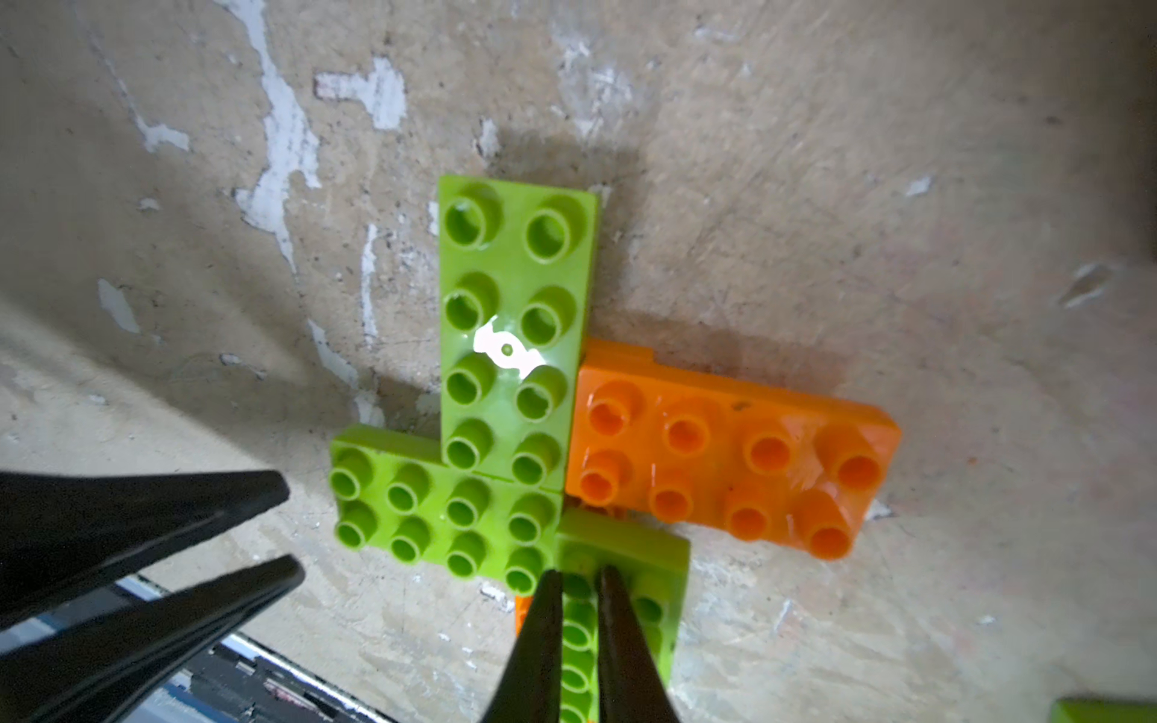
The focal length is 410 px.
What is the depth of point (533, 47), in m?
0.09
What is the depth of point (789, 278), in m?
0.09
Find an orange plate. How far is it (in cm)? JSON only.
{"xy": [731, 450], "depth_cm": 8.4}
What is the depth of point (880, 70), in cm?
7.6
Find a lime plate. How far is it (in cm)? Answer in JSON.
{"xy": [627, 550], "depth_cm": 9.3}
